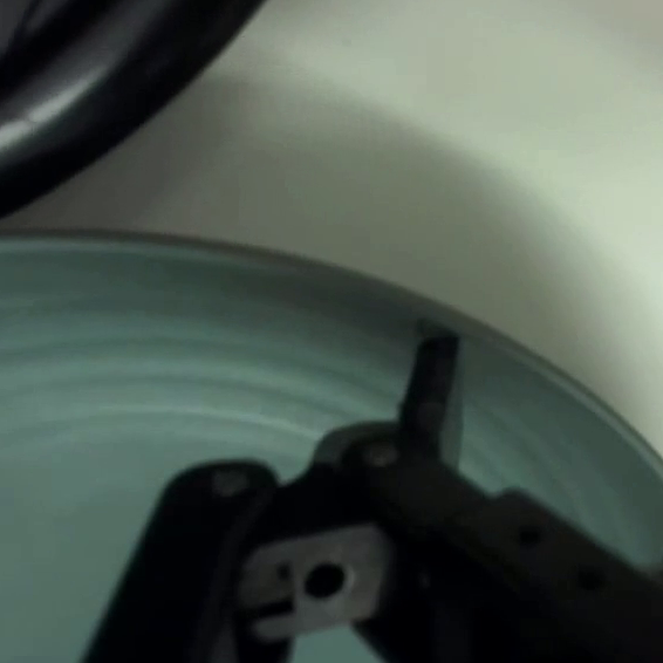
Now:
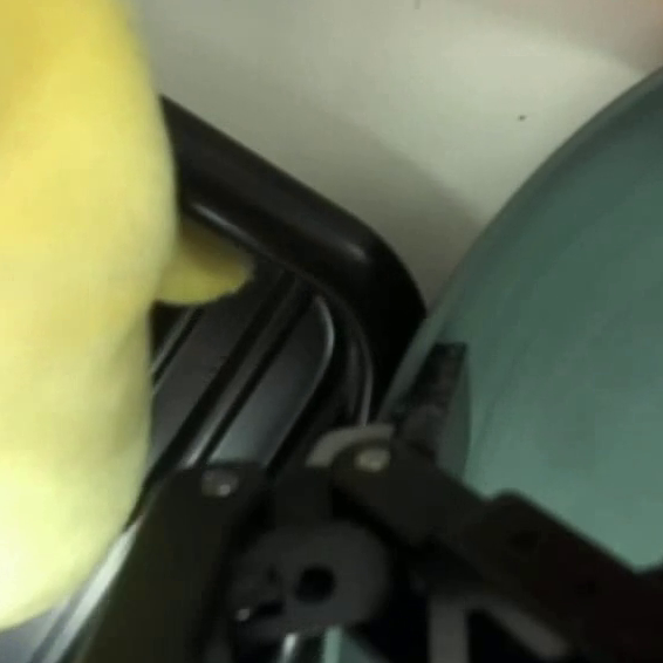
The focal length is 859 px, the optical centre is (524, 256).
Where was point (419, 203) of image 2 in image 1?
out of view
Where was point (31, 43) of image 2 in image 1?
out of view
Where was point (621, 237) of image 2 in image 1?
out of view
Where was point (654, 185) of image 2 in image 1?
out of view
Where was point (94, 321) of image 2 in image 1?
out of view
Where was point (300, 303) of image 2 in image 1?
out of view
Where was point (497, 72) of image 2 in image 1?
out of view
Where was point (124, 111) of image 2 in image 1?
out of view
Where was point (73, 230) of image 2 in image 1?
out of view
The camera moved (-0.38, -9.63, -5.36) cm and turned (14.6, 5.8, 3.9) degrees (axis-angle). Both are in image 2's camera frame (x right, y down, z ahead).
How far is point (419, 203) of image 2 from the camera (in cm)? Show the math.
Match in image 1: out of view, so can't triangulate
Estimated depth ≈ 19.2 cm
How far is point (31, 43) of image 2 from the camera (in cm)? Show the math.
Match in image 1: out of view, so can't triangulate
Estimated depth ≈ 9.6 cm
